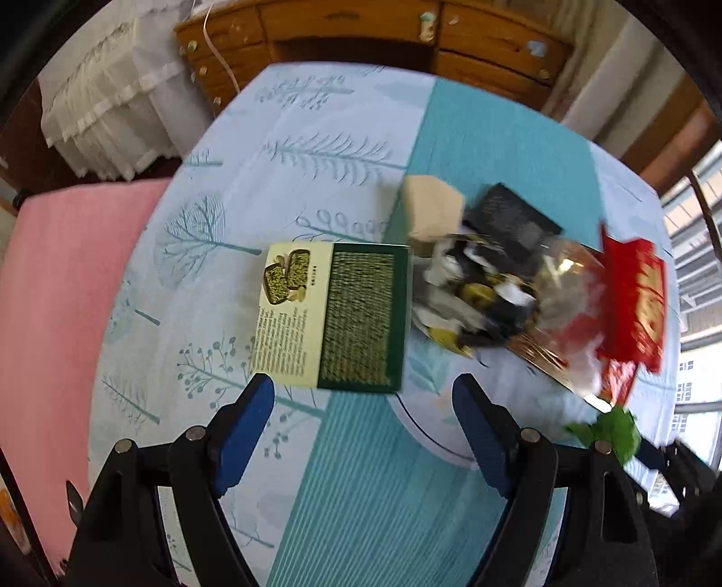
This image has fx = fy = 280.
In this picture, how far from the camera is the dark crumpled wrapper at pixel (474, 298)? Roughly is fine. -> Approx. 14 centimetres.
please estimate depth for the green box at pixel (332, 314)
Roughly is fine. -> Approx. 16 centimetres.
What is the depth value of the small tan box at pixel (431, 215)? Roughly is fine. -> Approx. 18 centimetres.
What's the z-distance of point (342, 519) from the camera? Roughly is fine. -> Approx. 15 centimetres.
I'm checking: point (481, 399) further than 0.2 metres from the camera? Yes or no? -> No.
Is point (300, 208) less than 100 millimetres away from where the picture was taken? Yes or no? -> No.
